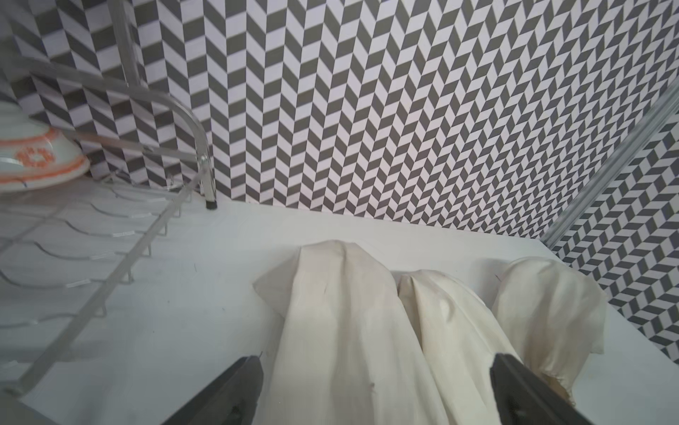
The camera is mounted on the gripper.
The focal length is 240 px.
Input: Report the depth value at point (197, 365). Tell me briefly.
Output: I'd estimate 231 millimeters.
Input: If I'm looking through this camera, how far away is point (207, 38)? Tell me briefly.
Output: It's about 324 millimeters away.
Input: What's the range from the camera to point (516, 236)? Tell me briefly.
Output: It's roughly 678 millimeters from the lens.
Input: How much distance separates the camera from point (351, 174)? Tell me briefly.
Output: Roughly 474 millimeters.
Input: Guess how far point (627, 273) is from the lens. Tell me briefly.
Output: Close to 587 millimeters.
